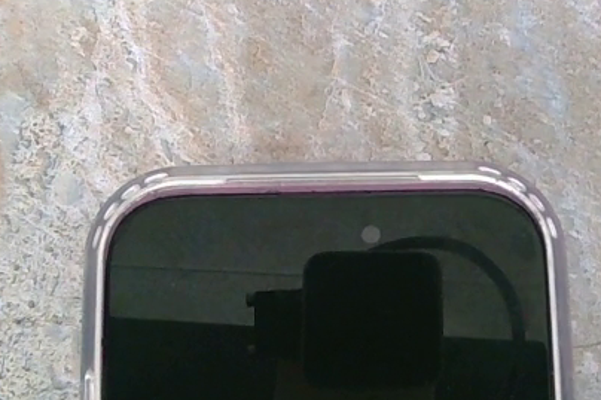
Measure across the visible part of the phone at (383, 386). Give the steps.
Real size ≈ 7.7 cm
Endpoints: (84, 386), (570, 386)
Size in pixels = 570 - 84 = 486 px
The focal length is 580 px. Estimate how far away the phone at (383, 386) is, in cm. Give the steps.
Depth = focal length × real size / size in pixels = 580 × 7.7 / 486 = 9.2 cm
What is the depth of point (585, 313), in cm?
10.3
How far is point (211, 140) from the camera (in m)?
0.11
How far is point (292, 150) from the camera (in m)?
0.11
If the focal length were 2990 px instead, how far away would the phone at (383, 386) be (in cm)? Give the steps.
Depth = focal length × real size / size in pixels = 2990 × 7.7 / 486 = 47.4 cm
